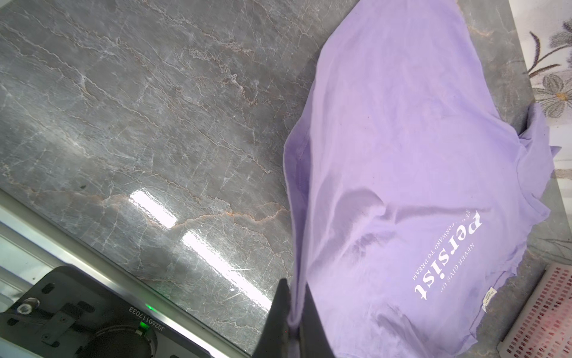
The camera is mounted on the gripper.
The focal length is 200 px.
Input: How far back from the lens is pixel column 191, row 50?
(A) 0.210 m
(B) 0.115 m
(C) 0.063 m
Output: (A) 0.210 m
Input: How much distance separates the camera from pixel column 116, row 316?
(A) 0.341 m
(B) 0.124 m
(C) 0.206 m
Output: (C) 0.206 m
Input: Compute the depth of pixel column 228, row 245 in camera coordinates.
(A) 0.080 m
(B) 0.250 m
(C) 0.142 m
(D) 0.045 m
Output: (B) 0.250 m
